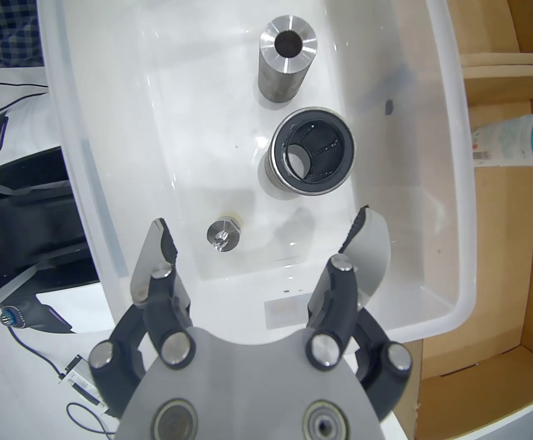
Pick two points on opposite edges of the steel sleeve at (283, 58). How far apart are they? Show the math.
True size: about 3.5 cm
Opposite edges: (259, 57), (312, 60)
Size in the image = sqrt((312 - 259)^2 + (60 - 57)^2) = 53 px
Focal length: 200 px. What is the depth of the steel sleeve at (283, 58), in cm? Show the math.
Depth = focal length * true size / size in the image = 200 * 3.5 / 53 = 13.2 cm
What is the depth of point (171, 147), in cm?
18.1
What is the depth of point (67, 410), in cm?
81.4
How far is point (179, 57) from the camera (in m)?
0.170
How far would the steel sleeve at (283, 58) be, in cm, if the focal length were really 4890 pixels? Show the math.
Depth = focal length * true size / size in the image = 4890 * 3.5 / 53 = 322.9 cm
